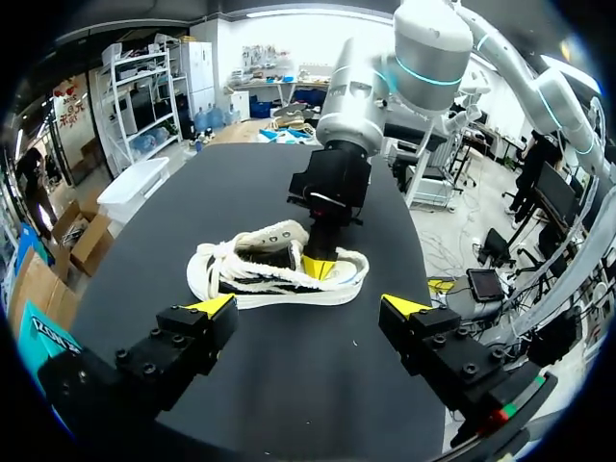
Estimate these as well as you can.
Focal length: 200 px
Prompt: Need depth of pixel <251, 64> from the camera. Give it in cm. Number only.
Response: 338.3

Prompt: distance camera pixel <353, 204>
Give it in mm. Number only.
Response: 266

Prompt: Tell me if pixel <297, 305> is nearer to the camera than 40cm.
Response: yes

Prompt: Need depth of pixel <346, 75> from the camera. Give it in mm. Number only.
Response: 233

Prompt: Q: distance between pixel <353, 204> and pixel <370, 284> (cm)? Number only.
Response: 13.0

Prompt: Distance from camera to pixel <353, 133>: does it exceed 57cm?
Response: no

